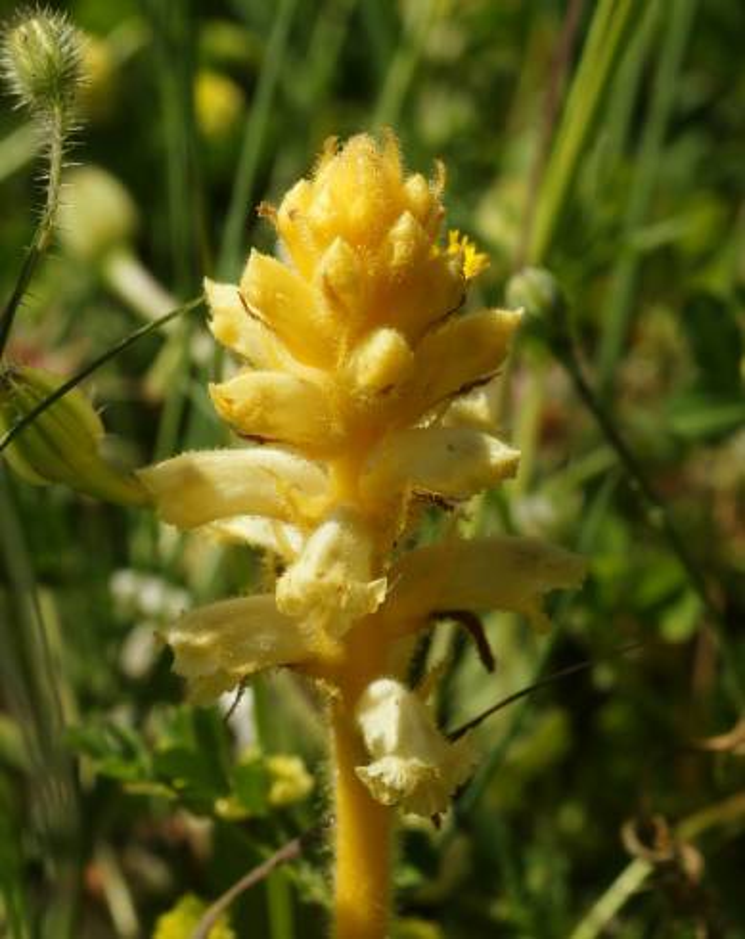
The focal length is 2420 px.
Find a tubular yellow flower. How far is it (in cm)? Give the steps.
Pixel: (408, 752)
Edge pixels: (370, 685), (443, 811)
Apparent size = √((443 − 370)² + (811 − 685)²) = 146 px
True size ≈ 1.2 cm
Depth = focal length × true size ÷ apparent size = 2420 × 1.2 ÷ 146 = 19.9 cm
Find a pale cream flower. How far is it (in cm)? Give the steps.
Pixel: (234, 642)
Edge pixels: (175, 658), (307, 631)
Apparent size = √((307 − 175)² + (658 − 631)²) = 135 px
True size ≈ 1.1 cm
Depth = focal length × true size ÷ apparent size = 2420 × 1.1 ÷ 135 = 19.7 cm
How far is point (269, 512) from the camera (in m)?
0.210
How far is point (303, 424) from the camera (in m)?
0.203
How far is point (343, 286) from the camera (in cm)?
20.0
